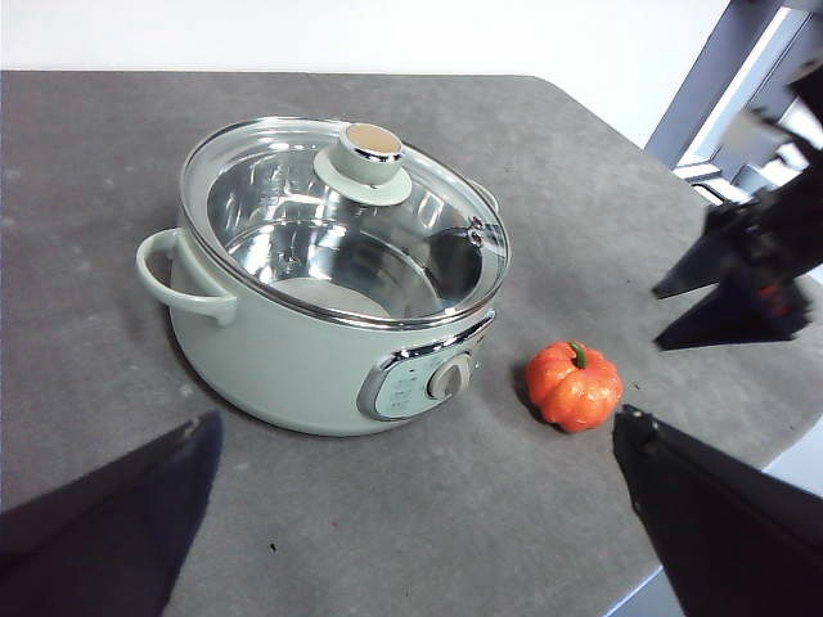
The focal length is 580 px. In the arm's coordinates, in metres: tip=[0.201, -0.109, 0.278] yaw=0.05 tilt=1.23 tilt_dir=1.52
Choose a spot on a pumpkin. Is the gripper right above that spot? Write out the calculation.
Pumpkin: at (574, 384)
Where the gripper would land: below the image
Offset right in the image ≈ 0.197 m
Offset up in the image ≈ 0.247 m
Image right, in the arm's axes = (cos(yaw), sin(yaw)) = (cos(0.05), sin(0.05)) = (0.999, 0.050)
Image up, in the arm's axes = (-sin(yaw), cos(yaw)) = (-0.050, 0.999)
Move = offset right * image right + offset up * image up = 0.197 * (0.999, 0.050) + 0.247 * (-0.050, 0.999) = (0.184, 0.257) m
New position = tip + move = (0.201, -0.109) + (0.184, 0.257) = (0.385, 0.148) m
Length of the move = sqrt(0.184^2 + 0.257^2) = 0.316 m
Lined up (within 0.02 m)? 0.316 >= 0.02, so no
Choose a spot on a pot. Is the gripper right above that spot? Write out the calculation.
Pot: at (296, 347)
Where the gripper would land: below the image
Offset right in the image ≈ -0.034 m
Offset up in the image ≈ 0.175 m
Image right, in the arm's axes = (cos(yaw), sin(yaw)) = (cos(0.05), sin(0.05)) = (0.999, 0.050)
Image up, in the arm's axes = (-sin(yaw), cos(yaw)) = (-0.050, 0.999)
Move = offset right * image right + offset up * image up = -0.034 * (0.999, 0.050) + 0.175 * (-0.050, 0.999) = (-0.043, 0.173) m
New position = tip + move = (0.201, -0.109) + (-0.043, 0.173) = (0.158, 0.064) m
Length of the move = sqrt((-0.043)^2 + 0.173^2) = 0.178 m
Lined up (within 0.02 m)? 0.178 >= 0.02, so no
